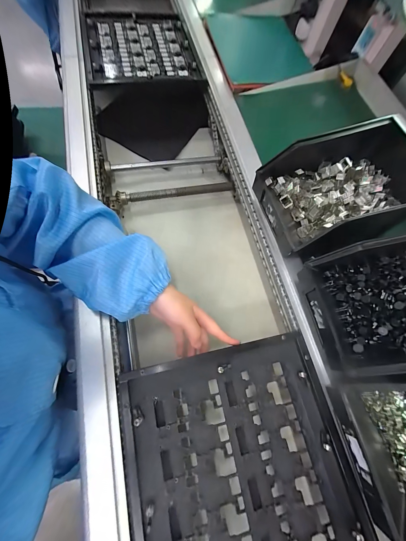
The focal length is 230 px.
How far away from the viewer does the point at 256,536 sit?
0.265m

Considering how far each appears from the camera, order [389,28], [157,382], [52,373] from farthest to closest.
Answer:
[389,28] > [157,382] > [52,373]

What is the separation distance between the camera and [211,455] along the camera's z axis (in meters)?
0.288

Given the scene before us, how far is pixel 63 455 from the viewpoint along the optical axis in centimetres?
36.5

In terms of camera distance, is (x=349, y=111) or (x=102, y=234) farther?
(x=349, y=111)

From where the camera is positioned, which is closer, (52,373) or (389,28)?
(52,373)

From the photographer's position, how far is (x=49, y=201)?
0.287 m

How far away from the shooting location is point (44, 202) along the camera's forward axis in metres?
0.289

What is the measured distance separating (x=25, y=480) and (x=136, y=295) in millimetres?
234

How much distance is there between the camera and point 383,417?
1.019 ft

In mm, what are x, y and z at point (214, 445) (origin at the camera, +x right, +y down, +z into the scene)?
(15, 227, 292)

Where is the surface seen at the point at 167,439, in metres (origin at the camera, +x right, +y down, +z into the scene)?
(-0.045, 0.217, 0.290)

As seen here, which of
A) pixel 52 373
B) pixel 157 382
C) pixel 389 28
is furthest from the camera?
pixel 389 28

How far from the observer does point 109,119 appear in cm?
68.7

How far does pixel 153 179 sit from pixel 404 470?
68.1cm

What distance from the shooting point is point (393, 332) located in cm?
32.0

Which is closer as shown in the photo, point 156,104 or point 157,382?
point 157,382

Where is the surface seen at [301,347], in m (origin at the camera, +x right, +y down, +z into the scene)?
(0.149, 0.117, 0.340)

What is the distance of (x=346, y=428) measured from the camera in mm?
270

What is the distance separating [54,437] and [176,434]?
0.520ft

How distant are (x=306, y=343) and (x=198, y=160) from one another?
48.9cm

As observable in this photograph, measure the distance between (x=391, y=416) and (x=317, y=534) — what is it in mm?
175

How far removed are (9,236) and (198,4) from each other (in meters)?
0.941
